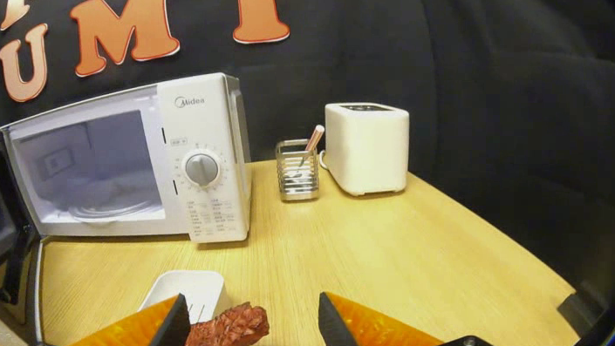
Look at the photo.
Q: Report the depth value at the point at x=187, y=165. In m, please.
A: 0.306 metres.
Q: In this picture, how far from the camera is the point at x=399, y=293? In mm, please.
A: 262 millimetres.
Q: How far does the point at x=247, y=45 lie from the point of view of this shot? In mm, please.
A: 658 millimetres.
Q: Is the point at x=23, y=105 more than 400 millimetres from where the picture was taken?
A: Yes.
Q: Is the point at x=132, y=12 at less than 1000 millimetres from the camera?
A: Yes.
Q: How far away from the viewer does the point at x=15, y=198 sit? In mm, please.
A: 286 millimetres.
